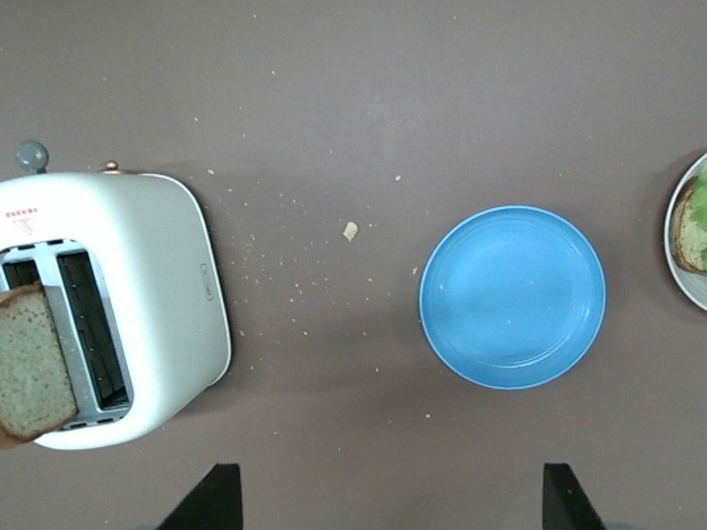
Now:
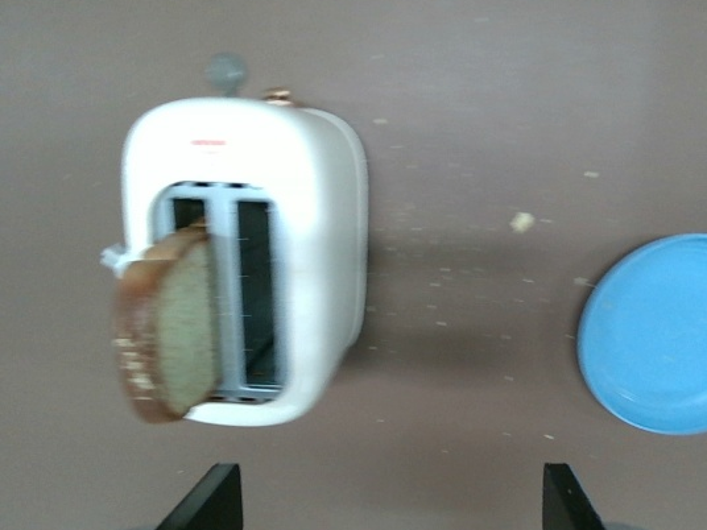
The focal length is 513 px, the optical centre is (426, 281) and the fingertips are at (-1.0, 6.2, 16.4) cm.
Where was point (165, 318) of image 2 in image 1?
out of view
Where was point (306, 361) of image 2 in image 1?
[145, 377]
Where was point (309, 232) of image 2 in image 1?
[125, 269]
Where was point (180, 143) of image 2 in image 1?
out of view
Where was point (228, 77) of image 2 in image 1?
[37, 158]
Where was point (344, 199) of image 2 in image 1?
[171, 240]
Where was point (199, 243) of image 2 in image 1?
[25, 295]
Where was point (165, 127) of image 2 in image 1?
out of view
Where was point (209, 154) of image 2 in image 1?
[23, 222]
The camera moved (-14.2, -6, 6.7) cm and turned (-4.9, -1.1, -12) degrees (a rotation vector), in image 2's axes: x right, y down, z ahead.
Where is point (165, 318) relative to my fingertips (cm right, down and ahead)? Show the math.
Same point in image 1: out of view, so can't triangulate
Estimated depth: about 28.0 cm
Right of the camera: about -14.4 cm
Down from the camera: about 2.1 cm
Offset = (right, down, depth) - fingertips = (-14.4, 2.1, 28.0) - (-1.0, 6.2, 16.4) = (-13.4, -4.1, 11.6) cm
If I closed now, would that point be between the fingertips? no
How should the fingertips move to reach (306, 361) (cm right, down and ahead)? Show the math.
Same point in image 1: (145, 377)
Lens distortion: small
With the camera's turn undone = (145, 377) rotated by (4.9, 1.1, 12) degrees = (151, 274)
Shift in x = 151 - 306 = -155 px
Pixels from centre = 151 - 426 = -275 px
Depth = (focal length * move right - pixels from centre * move ahead) / shift = (513 * (-14.2) - (-275) * 6.7) / (-155) = (-7284.6 - (-1842.5)) / (-155) = -5442.1 / (-155) = 35.1 cm
Right of the camera = (x - centre x) * depth / focal length = (306 - 426) * 35.1 / 513 = -8.2 cm
Down from the camera = (y - centre y) * depth / focal length = (361 - 281) * 35.1 / 513 = 5.5 cm
Offset = (right, down, depth) - fingertips = (-8.2, 5.5, 35.1) - (-1.0, 6.2, 16.4) = (-7.2, -0.7, 18.7) cm
If I closed now, would that point be between the fingertips? no
